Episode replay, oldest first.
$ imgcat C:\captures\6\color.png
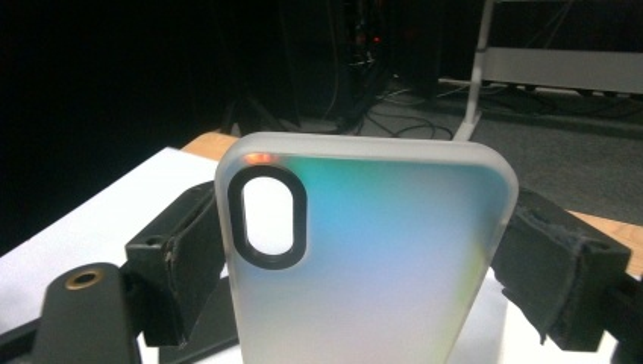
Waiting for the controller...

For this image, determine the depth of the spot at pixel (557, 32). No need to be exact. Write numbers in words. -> Five feet.
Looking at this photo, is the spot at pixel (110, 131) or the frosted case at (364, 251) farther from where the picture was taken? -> The spot at pixel (110, 131).
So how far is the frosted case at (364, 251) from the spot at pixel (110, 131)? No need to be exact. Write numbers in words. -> Four feet.
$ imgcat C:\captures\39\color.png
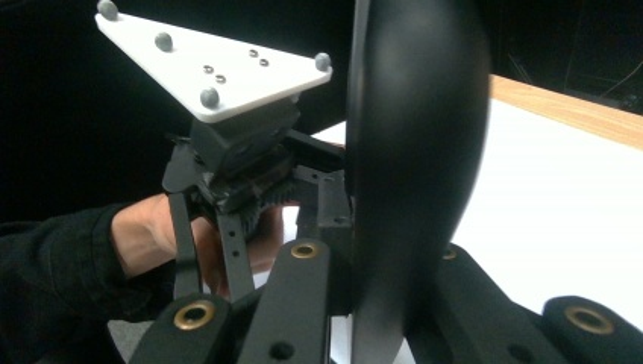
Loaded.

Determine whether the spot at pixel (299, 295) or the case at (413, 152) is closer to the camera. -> The case at (413, 152).
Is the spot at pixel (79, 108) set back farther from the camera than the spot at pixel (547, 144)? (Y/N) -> Y.
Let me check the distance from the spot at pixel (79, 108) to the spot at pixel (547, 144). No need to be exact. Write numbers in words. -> Three feet.
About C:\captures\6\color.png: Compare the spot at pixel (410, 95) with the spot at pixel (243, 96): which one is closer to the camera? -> The spot at pixel (243, 96).
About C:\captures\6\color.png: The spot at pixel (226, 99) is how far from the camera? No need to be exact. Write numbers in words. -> Five feet.
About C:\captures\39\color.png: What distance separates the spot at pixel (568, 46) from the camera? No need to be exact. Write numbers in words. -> Four feet.
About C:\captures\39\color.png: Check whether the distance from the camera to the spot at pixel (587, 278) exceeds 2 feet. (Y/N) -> N.
